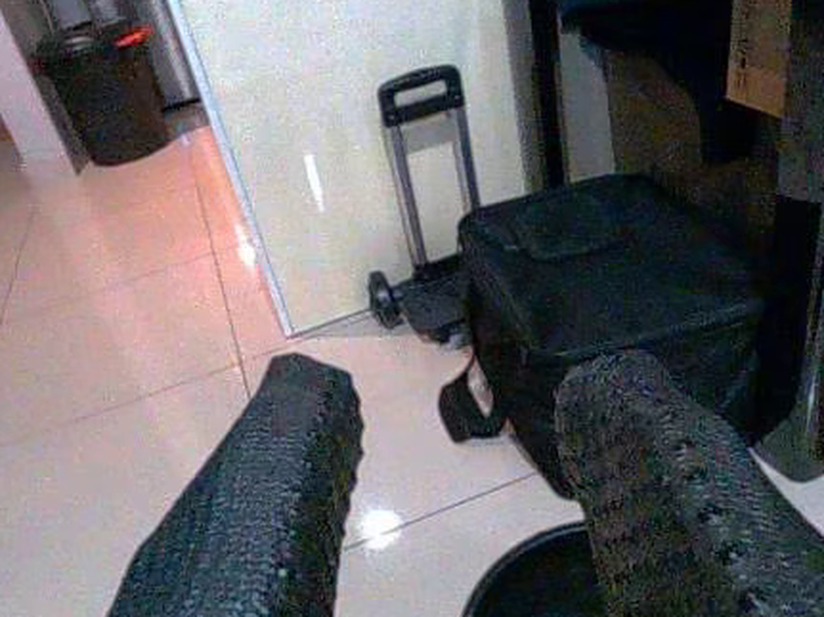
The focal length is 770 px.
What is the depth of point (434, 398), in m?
1.223
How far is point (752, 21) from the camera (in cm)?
89.4
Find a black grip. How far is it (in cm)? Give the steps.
Location: (444, 75)
Edges: (381, 105), (460, 81)
Apparent span = √((460 - 381)² + (105 - 81)²) = 83 px
Physical span ≈ 13.8 cm
Depth = focal length · physical span / apparent span = 770 · 13.8 / 83 = 128.0 cm
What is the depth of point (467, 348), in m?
1.305
